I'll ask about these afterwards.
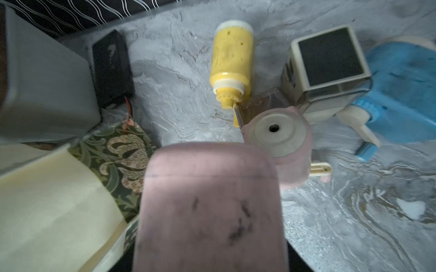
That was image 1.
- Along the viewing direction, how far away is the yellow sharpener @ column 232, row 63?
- Around 6.2 inches
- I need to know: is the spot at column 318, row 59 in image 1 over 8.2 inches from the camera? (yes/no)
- No
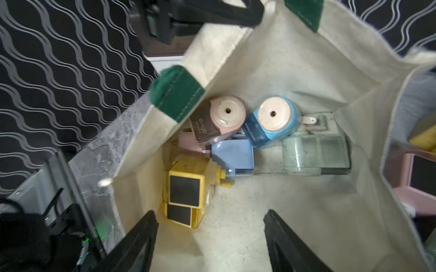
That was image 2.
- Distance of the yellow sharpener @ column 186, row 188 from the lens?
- Around 8.1 inches
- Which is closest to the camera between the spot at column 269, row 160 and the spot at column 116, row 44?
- The spot at column 269, row 160
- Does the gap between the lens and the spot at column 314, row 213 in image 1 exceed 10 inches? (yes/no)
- No
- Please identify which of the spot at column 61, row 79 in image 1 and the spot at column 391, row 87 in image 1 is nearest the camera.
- The spot at column 391, row 87 in image 1
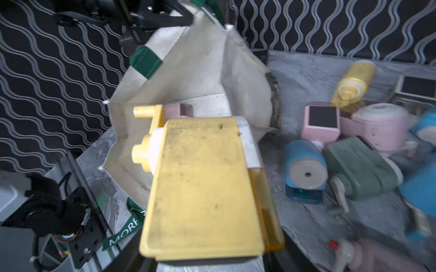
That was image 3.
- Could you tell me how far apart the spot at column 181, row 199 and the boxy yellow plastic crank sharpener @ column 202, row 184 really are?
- Around 0.5 inches
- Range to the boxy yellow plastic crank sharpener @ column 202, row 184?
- Around 2.9 inches
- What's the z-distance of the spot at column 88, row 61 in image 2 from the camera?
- Around 16.3 inches
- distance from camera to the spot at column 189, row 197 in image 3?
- Around 2.8 inches
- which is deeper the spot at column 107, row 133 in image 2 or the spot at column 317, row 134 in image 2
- The spot at column 107, row 133 in image 2
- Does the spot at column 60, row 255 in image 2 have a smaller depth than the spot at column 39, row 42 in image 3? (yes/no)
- Yes
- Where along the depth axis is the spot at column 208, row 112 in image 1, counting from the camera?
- Around 9.8 inches
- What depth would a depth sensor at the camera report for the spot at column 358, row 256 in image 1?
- Around 6.4 inches
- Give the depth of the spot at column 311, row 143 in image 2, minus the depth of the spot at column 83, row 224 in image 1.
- 4.0 inches
